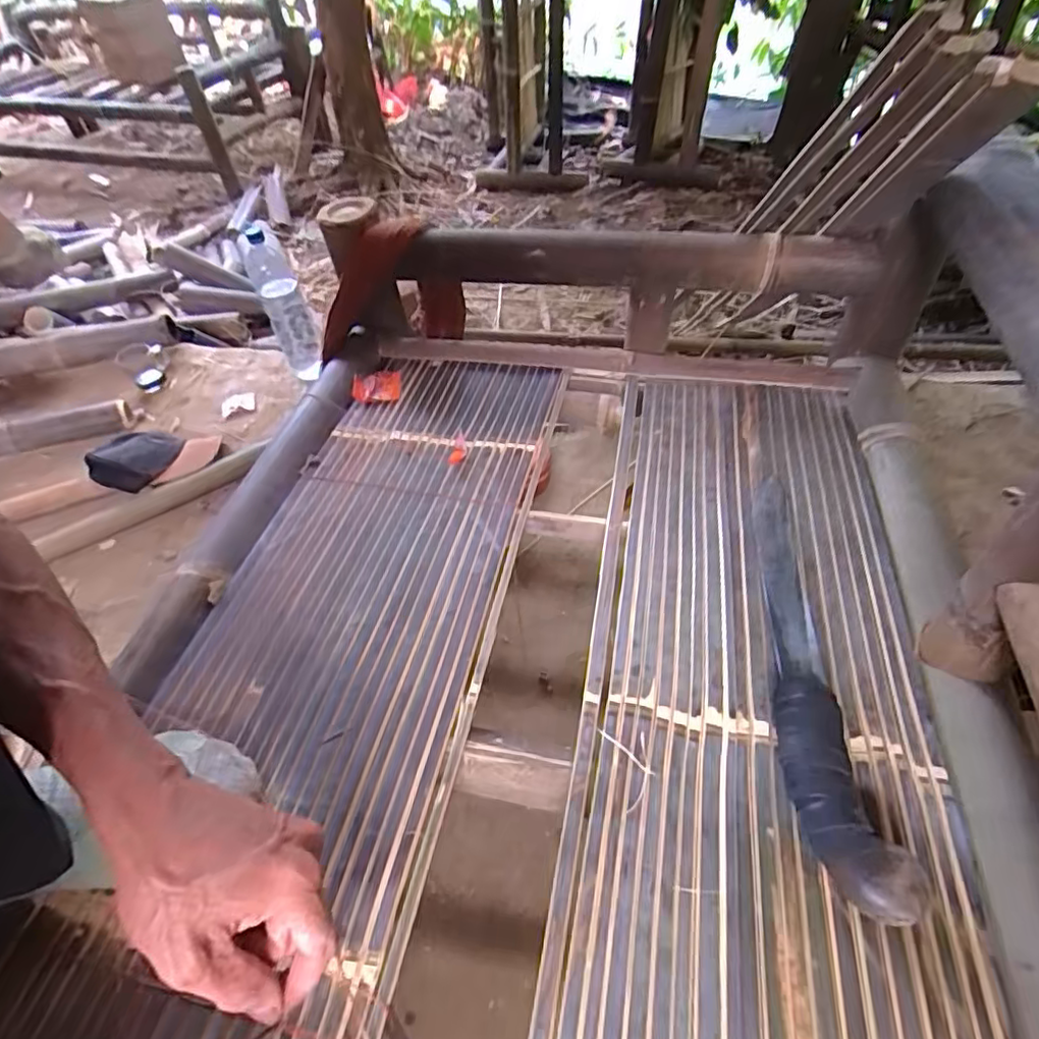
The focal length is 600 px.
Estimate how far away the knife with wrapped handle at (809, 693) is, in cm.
45.2
